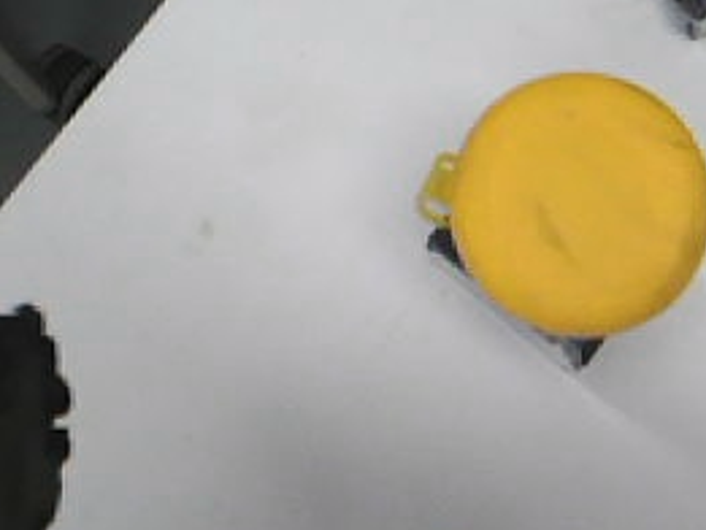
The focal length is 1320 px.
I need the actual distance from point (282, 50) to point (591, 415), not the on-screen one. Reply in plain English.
About 9.5 centimetres apart.

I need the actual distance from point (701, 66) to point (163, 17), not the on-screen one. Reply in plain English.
About 11.1 centimetres apart.

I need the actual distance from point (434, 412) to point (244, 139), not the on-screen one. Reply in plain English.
About 6.6 centimetres apart.

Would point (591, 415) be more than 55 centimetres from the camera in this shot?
no

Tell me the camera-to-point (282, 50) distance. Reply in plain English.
Looks like 27.0 centimetres.

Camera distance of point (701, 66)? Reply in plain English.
Somewhere near 26.5 centimetres.

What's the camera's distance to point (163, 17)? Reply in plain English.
About 27.2 centimetres.

